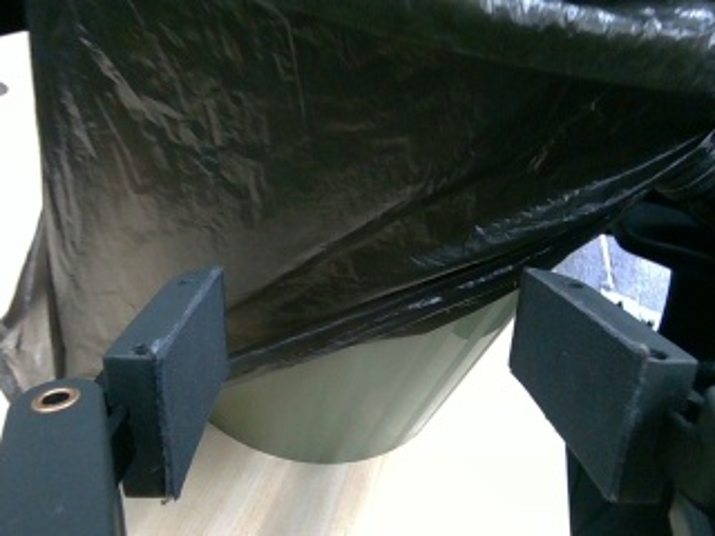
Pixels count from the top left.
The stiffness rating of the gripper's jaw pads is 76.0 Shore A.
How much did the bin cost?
I can't tell the bin's price from a photo.
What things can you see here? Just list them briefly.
Black plastic bag, greenish bin, two dark gripper jaws, pale wood-look surface
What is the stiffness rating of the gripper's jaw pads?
The gripper's jaw pads are rated at 76.0 Shore A.
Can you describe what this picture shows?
A close-up view between two dark gripper jaws shows a pale greenish bin with a crinkled black plastic bag draped over it, standing on a light wood-look surface.
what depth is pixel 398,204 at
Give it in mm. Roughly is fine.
approximately 130 mm
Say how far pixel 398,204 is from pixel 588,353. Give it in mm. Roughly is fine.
approximately 65 mm
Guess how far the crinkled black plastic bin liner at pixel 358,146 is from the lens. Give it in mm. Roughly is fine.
approximately 125 mm
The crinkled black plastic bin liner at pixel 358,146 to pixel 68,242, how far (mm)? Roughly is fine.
approximately 112 mm
